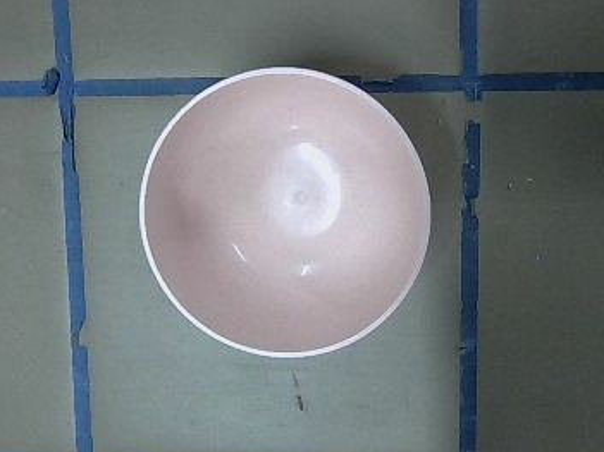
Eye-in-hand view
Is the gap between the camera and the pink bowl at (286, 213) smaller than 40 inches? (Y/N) Y.
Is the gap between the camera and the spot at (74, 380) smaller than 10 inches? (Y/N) N.
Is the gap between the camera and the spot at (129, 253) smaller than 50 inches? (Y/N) Y.
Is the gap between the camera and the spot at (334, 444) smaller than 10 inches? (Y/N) N.
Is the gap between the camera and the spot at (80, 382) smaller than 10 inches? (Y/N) N.
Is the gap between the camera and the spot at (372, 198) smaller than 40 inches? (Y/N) Y.
